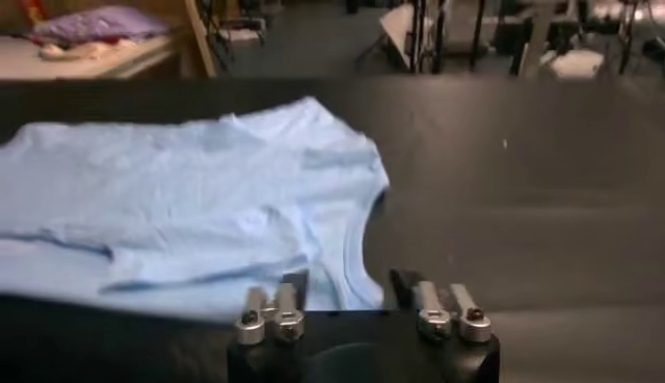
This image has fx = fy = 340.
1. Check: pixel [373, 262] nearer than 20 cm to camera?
No.
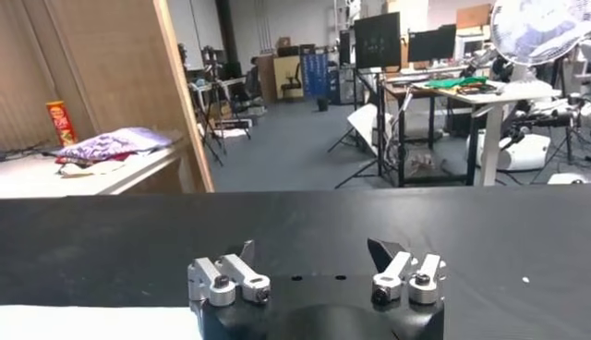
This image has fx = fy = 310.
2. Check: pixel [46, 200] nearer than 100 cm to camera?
Yes.
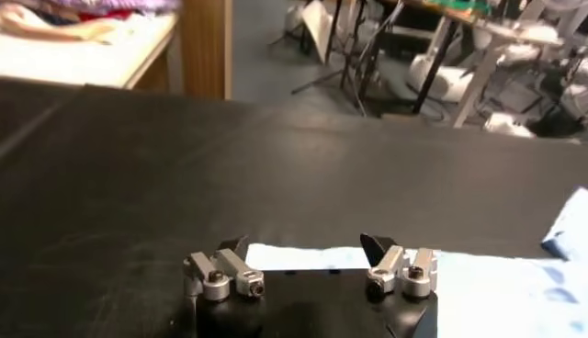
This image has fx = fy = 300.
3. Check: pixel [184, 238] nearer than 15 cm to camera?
No.
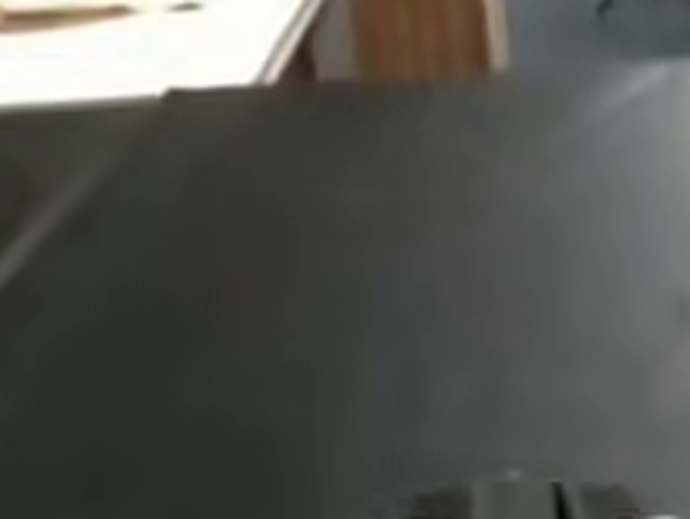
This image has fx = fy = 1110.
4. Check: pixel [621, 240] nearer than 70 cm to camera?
Yes.
